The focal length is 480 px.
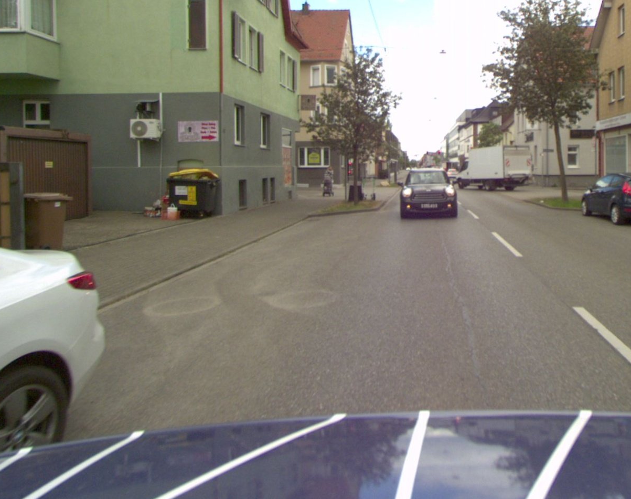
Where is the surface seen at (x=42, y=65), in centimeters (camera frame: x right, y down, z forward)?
(-803, -570, 1609)

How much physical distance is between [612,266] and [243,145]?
545 inches

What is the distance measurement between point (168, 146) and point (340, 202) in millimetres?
8896

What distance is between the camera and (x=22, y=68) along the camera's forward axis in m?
15.5

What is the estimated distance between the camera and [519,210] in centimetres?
1673

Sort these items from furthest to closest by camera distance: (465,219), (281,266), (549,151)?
(549,151) → (465,219) → (281,266)

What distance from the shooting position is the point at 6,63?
15.6 meters

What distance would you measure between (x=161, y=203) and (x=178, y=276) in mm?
7986

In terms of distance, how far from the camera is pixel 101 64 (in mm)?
16321

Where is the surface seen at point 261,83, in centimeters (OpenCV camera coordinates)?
(-203, -663, 1934)

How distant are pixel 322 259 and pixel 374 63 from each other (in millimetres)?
11791

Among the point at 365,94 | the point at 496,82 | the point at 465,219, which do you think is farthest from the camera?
the point at 365,94

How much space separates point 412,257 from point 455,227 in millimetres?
4276

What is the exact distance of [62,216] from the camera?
988 centimetres

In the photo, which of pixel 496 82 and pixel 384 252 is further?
pixel 496 82

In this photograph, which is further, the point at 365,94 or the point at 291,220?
the point at 365,94

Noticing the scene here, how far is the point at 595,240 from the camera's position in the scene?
9705 mm

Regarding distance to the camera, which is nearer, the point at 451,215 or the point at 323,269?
the point at 323,269

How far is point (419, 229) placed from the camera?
1267cm

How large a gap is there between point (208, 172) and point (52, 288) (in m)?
13.1

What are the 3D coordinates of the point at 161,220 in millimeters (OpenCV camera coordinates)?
(-4387, -964, 15808)

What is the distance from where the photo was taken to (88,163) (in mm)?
15220

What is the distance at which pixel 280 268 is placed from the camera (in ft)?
29.1
